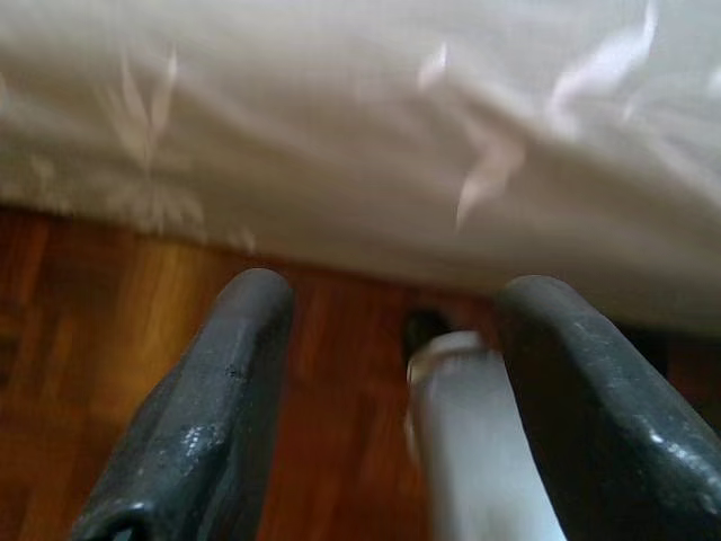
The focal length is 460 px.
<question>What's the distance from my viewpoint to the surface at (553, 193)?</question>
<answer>roughly 24.0 cm</answer>
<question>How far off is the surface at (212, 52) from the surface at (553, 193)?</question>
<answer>roughly 19.9 cm</answer>
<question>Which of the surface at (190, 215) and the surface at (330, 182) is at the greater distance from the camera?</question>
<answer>the surface at (190, 215)</answer>
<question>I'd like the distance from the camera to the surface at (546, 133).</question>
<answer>roughly 23.3 cm</answer>
